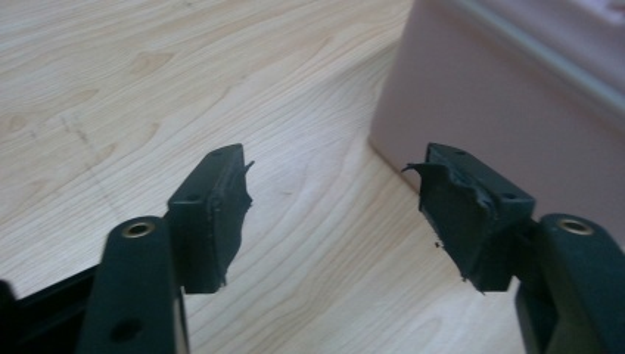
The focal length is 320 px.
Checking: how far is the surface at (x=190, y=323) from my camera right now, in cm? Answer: 18.0 centimetres, roughly.
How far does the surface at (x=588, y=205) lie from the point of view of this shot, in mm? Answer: That's 137 millimetres.
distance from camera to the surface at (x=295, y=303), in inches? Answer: The depth is 7.5 inches.
